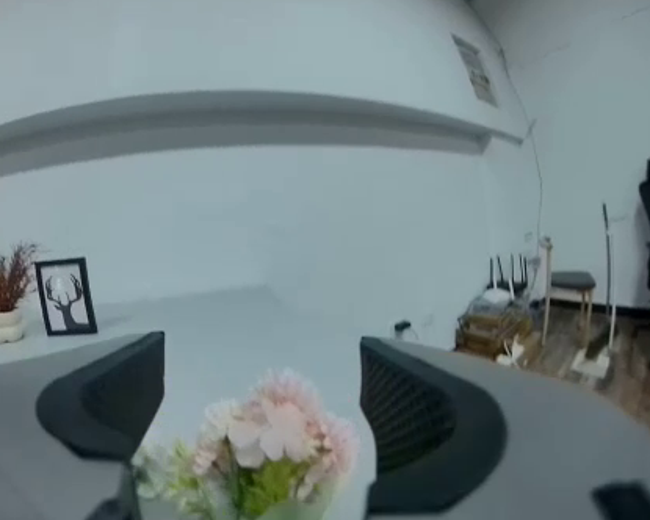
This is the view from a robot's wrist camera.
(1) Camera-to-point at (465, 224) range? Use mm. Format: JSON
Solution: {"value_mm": 1513}
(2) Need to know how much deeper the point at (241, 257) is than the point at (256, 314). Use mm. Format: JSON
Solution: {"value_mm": 267}
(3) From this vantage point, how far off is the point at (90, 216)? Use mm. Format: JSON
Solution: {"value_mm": 576}
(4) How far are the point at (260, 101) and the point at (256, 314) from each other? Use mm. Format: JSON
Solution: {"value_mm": 772}
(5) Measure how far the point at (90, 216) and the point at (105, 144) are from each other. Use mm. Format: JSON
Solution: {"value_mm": 289}
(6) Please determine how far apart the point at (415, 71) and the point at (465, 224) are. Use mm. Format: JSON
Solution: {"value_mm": 977}
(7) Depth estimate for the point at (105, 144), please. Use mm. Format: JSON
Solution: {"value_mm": 569}
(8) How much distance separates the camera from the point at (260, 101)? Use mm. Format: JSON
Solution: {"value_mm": 759}
